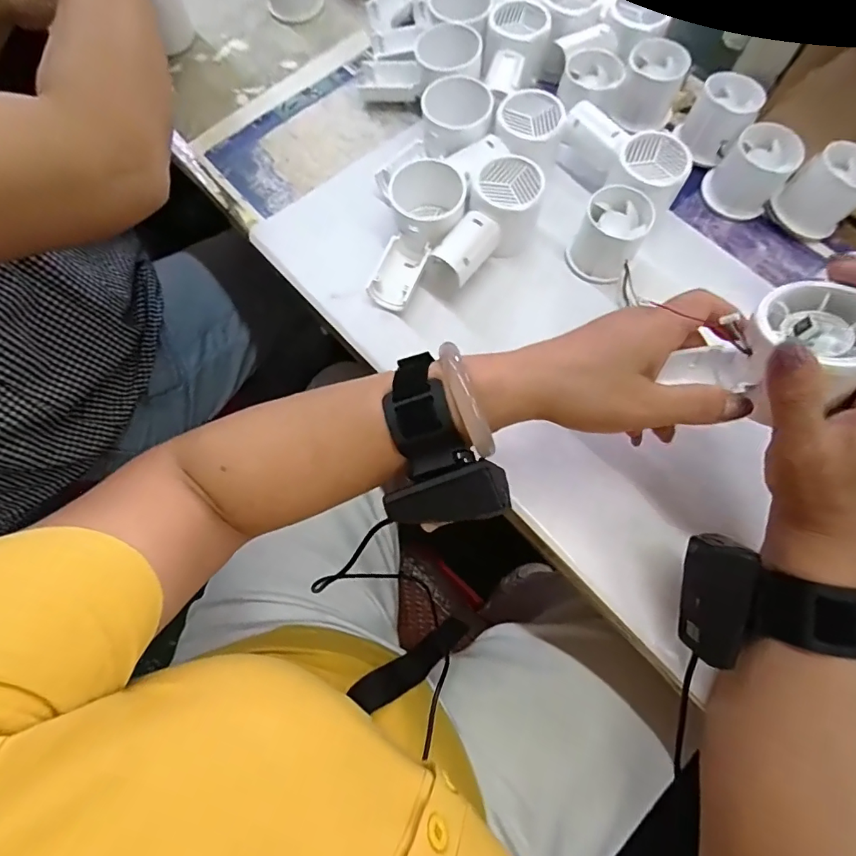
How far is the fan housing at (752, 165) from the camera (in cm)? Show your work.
Opposite edges: (788, 128), (718, 214)
Real size ≈ 9.4 cm
Size in the image = √((788 − 718)² + (214 − 128)²) = 111 px
Focal length ≈ 470 px
Depth = focal length × real size ÷ size in the image = 470 × 9.4 ÷ 111 = 39.8 cm
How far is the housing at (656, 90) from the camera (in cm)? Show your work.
Opposite edges: (670, 39), (630, 131)
Real size ≈ 9.0 cm
Size in the image = √((670 − 630)² + (131 − 39)²) = 100 px
Depth = focal length × real size ÷ size in the image = 470 × 9.0 ÷ 100 = 42.3 cm
